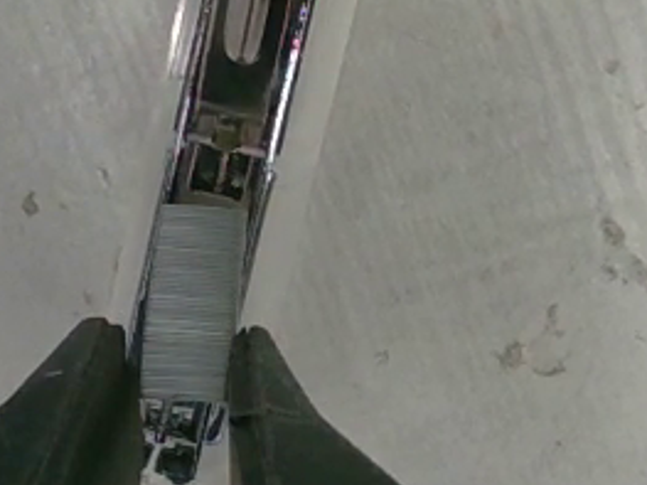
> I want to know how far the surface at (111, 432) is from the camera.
10.5 cm.
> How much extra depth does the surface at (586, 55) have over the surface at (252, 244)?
2.8 cm.
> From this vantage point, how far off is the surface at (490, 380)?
19.8 cm.
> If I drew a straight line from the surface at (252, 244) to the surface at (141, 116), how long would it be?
4.3 cm.
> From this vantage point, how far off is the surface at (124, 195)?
19.0 cm.
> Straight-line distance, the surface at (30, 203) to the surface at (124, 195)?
1.7 cm.
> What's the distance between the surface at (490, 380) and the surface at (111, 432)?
10.6 cm.
